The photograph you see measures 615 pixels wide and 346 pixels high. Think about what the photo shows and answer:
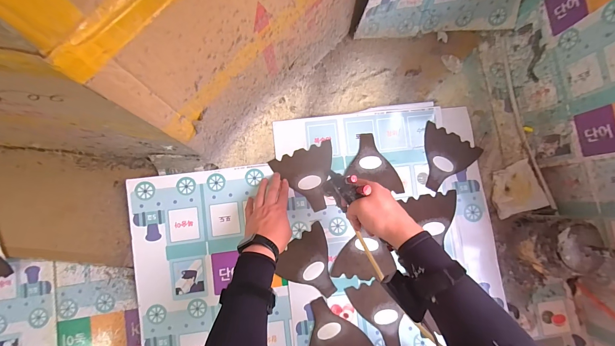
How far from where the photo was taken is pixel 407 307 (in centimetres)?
39.5

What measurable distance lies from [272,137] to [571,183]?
2.017 feet

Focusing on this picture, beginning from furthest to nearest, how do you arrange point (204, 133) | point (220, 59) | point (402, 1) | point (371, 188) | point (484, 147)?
point (484, 147) → point (402, 1) → point (204, 133) → point (371, 188) → point (220, 59)

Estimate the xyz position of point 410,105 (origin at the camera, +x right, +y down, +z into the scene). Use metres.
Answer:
(0.228, -0.150, 0.615)

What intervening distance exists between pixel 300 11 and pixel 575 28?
0.51 metres

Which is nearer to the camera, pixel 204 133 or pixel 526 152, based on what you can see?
pixel 204 133

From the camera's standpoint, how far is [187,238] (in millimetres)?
579

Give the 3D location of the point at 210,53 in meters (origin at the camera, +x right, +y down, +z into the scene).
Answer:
(-0.122, -0.150, 0.351)

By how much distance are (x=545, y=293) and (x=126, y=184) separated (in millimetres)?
901

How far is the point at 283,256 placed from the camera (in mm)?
578

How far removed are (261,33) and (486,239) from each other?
59.5cm

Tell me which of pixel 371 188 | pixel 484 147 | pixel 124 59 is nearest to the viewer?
pixel 124 59

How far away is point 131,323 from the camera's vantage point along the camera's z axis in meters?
0.57

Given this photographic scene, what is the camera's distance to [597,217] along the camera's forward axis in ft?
1.71

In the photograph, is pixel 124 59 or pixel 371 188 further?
pixel 371 188

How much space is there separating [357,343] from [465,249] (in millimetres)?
298

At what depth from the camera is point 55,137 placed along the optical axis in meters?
0.51

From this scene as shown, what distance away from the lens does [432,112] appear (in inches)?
24.24

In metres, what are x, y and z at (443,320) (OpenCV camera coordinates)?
(0.169, 0.183, 0.346)

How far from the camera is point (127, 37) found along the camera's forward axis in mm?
247

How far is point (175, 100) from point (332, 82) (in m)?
0.37

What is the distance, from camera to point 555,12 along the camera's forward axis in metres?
0.54

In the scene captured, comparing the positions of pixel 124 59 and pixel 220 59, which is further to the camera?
pixel 220 59
